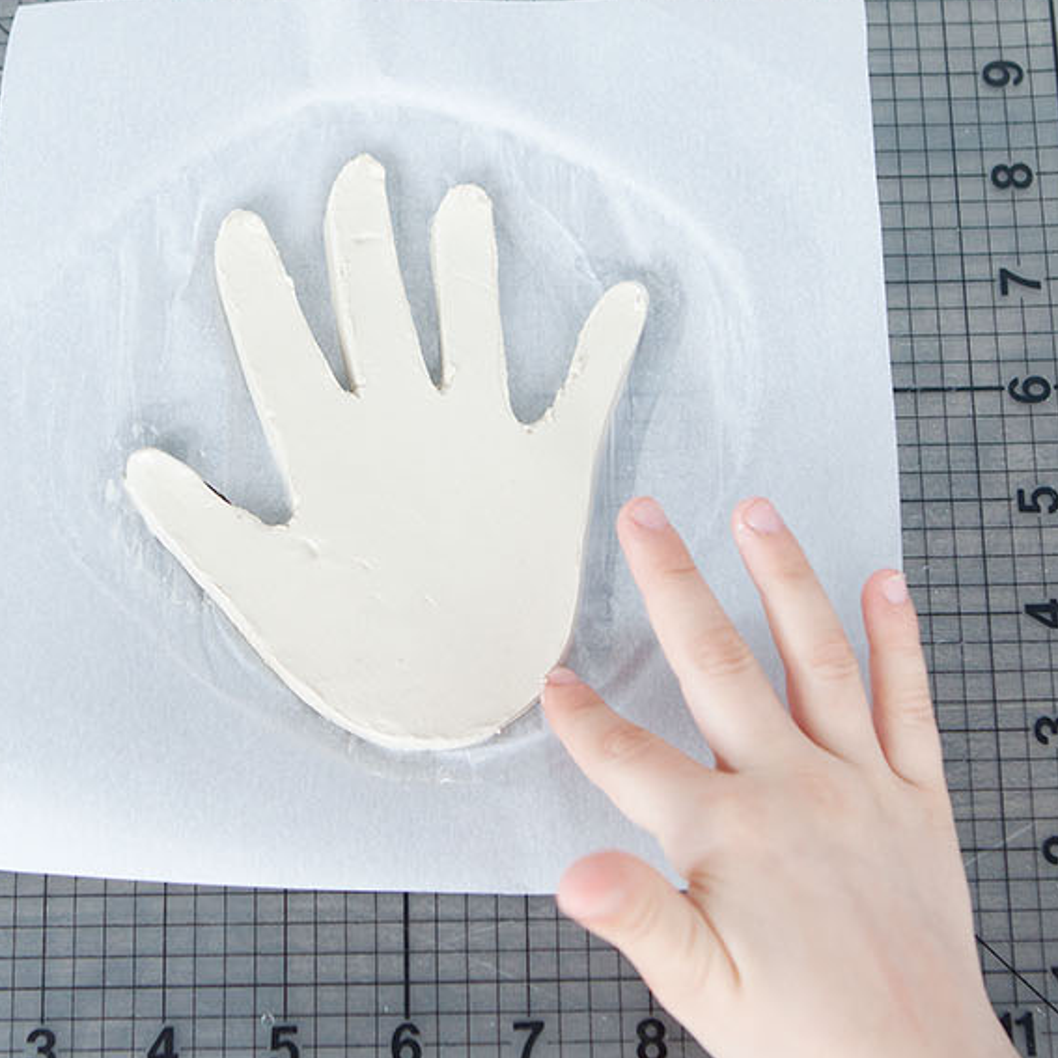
**please estimate depth for the white parchment paper sheet at (153, 359)
In cm, please. A rough figure will do. Tell me briefly.**
Depth: 39 centimetres.

**please estimate depth for the white clay at (400, 482)
In cm, please. A rough figure will do. Tell me briefly.**
Depth: 38 centimetres.

**please estimate depth for the spot at (448, 773)
In cm, please. A rough figure will do. Tell me briefly.**
Depth: 38 centimetres.

**please estimate depth for the spot at (66, 635)
In cm, please. A rough figure will do. Tell me briefly.**
Depth: 38 centimetres.

**please estimate depth for the spot at (262, 859)
In cm, please. A rough figure will do. Tell me briefly.**
Depth: 37 centimetres.

**please estimate depth for the spot at (187, 577)
In cm, please. A rough figure will do. Tell me briefly.**
Depth: 39 centimetres.

**Determine the distance from the spot at (448, 773) to the white clay at (400, 482). In cm, please. A rough figure will do. Tell me briefly.**
Best guess: 6 centimetres.

